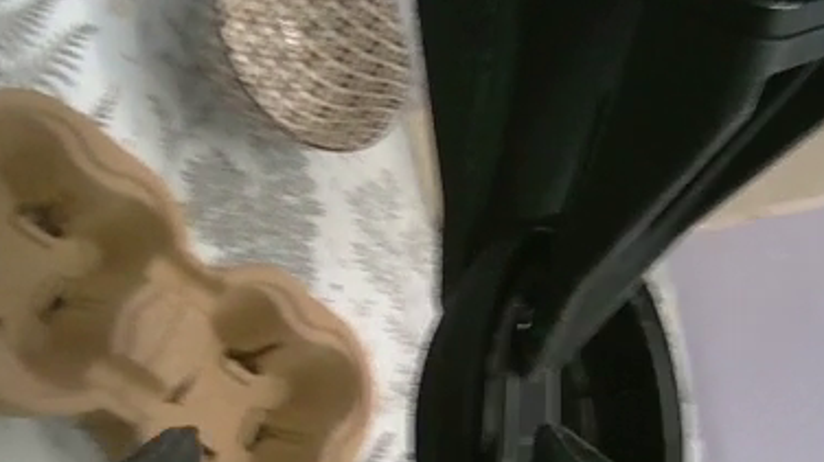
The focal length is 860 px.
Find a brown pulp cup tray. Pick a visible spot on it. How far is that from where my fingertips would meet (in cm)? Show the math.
Where the fingertips would meet: at (363, 444), depth ≈ 14.9 cm
Brown pulp cup tray: at (16, 268), depth ≈ 33.7 cm
Ahead = object depth − fingertip depth = 33.7 − 14.9 = 18.8 cm
Right of the fingertips ≈ -13.8 cm
Down from the fingertips ≈ -4.5 cm
Distance = √(ahead² + right² + down²) = √(18.8² + (-13.8)² + (-4.5)²) = 23.8 cm
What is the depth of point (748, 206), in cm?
40.2
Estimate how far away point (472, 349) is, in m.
0.15
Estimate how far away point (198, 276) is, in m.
0.34
